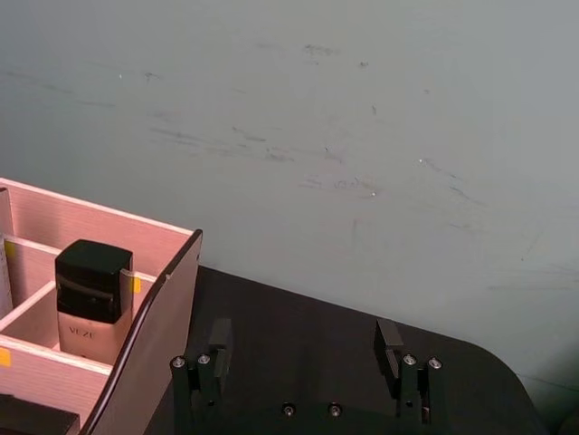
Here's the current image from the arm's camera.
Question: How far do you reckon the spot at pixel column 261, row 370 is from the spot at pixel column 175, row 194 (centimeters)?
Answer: 23.8

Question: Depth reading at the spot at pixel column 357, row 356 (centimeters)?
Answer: 39.1

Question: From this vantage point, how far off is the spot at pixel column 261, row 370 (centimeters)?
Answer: 34.7

